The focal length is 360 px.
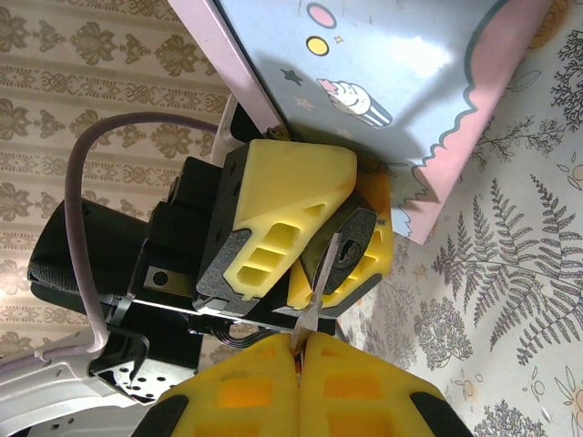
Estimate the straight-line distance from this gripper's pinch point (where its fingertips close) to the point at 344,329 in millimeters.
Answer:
416

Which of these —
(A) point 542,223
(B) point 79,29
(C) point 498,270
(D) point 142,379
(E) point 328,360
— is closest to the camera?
(E) point 328,360

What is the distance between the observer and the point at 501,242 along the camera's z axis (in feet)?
0.677

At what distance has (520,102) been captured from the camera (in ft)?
0.659

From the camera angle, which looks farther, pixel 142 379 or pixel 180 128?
pixel 180 128

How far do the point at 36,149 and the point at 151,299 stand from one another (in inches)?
24.50

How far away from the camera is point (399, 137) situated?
9.3 centimetres

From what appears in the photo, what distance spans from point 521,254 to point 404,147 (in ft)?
0.452

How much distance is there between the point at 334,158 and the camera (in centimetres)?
10.7

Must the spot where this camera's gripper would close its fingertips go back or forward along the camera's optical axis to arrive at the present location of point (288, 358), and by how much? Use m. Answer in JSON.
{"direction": "back", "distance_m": 0.017}

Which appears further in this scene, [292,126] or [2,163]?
[2,163]

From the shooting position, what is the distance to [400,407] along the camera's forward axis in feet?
0.196

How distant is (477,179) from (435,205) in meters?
0.135

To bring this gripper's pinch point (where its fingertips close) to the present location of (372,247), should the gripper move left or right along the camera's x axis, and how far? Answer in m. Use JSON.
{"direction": "right", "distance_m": 0.026}

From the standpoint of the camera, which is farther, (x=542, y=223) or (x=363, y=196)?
(x=542, y=223)

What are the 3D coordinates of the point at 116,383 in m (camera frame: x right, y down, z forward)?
(-0.123, 0.114, 0.243)

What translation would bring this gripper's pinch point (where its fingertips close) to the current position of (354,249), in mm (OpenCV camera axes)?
(18, -26, 18)

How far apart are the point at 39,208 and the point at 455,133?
2.427 feet

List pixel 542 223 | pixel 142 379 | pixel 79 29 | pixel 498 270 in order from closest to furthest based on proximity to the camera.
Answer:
pixel 542 223 < pixel 498 270 < pixel 142 379 < pixel 79 29

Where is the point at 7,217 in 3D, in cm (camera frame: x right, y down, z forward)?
(-51.1, -0.2, 62.7)

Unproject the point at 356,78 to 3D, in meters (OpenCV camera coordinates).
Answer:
(0.014, -0.031, 0.079)

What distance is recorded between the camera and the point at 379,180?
0.115 metres

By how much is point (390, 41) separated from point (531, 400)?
0.637 ft

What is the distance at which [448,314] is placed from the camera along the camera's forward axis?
25.1cm

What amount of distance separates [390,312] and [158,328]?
219 mm

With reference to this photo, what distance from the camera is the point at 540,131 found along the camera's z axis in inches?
7.29

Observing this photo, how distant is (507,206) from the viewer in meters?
0.204
